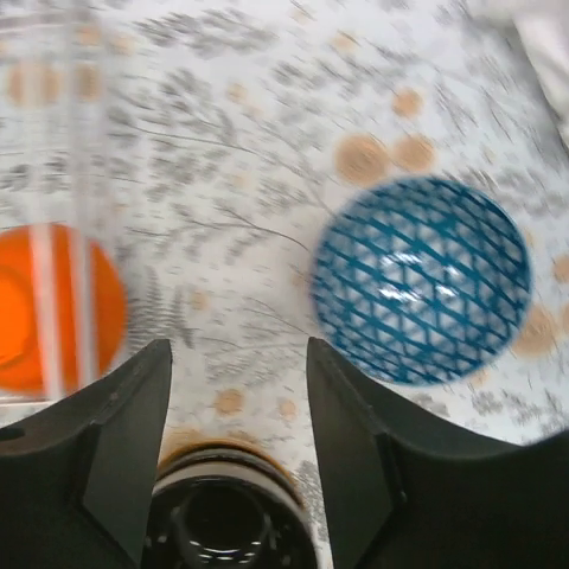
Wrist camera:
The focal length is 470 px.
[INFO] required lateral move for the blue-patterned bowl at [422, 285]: Right.
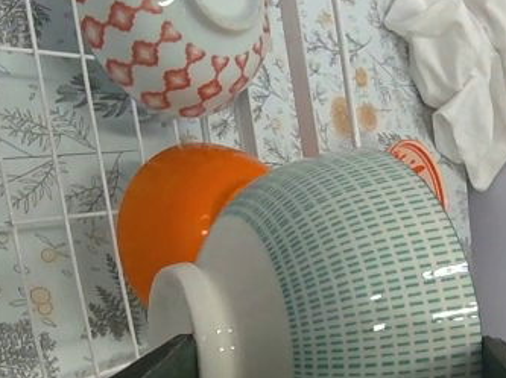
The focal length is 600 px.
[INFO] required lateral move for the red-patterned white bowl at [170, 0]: Left.
